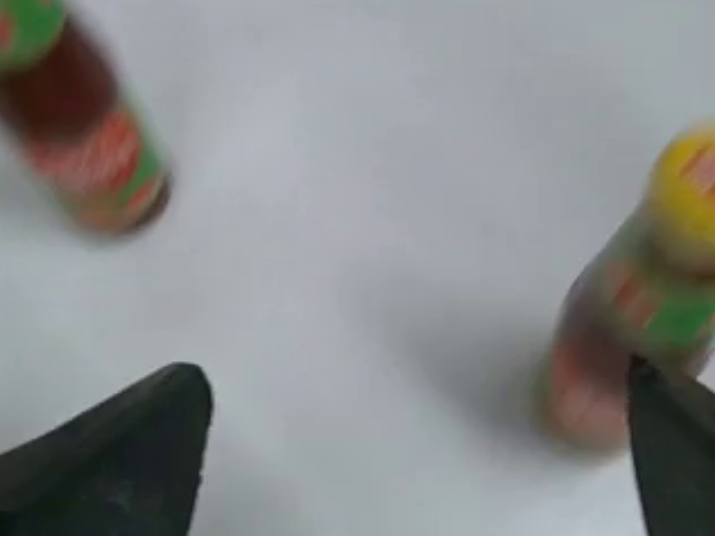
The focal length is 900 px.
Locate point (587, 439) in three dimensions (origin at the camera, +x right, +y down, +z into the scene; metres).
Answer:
(0.092, 0.069, 0.353)

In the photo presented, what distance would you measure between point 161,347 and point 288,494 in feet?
0.28

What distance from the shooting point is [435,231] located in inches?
16.16

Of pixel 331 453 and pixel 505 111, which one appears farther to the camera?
pixel 505 111

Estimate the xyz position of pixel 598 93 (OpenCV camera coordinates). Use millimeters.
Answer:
(120, -87, 435)

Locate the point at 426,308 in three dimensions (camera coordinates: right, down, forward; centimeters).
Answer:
(3.1, 1.8, 39.5)

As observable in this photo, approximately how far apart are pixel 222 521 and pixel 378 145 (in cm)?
18.5

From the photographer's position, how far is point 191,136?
44.1 cm

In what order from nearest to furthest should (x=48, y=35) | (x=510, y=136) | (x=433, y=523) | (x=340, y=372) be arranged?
(x=48, y=35) < (x=433, y=523) < (x=340, y=372) < (x=510, y=136)

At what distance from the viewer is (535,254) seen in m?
0.40

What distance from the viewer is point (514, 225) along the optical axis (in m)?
0.41

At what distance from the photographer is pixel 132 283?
410mm

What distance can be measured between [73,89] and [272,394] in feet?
0.47

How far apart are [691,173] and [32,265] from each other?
1.015 ft

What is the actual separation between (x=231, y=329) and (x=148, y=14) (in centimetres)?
18.3

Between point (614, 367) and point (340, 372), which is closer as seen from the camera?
point (614, 367)

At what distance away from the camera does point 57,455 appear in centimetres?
10.6

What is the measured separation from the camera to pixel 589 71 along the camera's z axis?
1.449ft

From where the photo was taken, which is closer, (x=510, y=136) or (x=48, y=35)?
(x=48, y=35)

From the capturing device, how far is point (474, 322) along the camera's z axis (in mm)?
391

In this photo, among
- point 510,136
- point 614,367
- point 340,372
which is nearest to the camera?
point 614,367

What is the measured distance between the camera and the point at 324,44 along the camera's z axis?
0.46 metres

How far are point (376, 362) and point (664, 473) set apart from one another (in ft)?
0.87
